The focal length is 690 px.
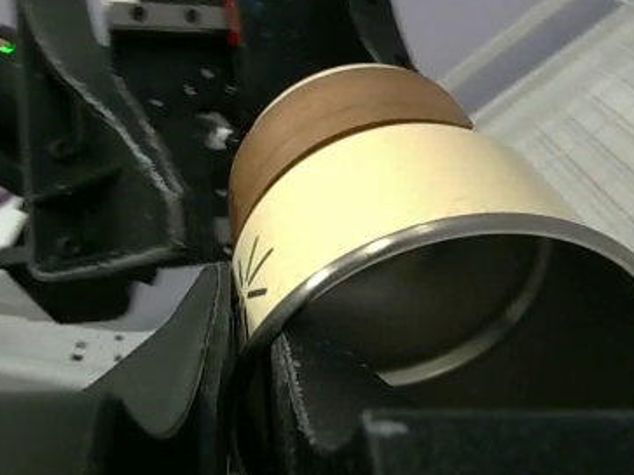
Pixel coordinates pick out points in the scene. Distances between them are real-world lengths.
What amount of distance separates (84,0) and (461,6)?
1.770 ft

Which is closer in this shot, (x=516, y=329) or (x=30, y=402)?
(x=30, y=402)

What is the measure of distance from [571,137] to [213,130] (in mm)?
455

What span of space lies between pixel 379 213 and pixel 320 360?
27 millimetres

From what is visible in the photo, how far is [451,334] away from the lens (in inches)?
6.76

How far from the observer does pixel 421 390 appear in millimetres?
172

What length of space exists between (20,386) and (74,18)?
0.333 metres

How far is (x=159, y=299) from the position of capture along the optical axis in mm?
814

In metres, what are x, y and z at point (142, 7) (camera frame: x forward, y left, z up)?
(0.235, 0.062, 0.082)

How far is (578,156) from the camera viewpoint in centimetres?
58.9

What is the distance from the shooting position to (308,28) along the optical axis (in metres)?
0.245

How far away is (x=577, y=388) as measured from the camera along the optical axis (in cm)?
15.1

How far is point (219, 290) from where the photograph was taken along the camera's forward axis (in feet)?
0.415

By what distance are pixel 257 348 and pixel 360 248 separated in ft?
0.074

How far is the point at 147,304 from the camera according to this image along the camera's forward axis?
0.817 meters

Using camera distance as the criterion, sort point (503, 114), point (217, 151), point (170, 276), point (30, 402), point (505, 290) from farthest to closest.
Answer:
point (170, 276) → point (503, 114) → point (217, 151) → point (505, 290) → point (30, 402)

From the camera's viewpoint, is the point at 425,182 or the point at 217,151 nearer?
the point at 425,182

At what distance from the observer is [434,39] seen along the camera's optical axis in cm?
68.8

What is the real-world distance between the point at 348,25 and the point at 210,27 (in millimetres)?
51

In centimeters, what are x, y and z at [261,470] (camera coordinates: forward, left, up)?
(12.4, 1.0, -4.1)

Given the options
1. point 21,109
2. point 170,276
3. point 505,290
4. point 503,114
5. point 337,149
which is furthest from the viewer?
point 170,276

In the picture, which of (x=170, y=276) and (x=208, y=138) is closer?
(x=208, y=138)

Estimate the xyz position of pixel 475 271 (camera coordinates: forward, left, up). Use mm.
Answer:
(164, -36, -8)
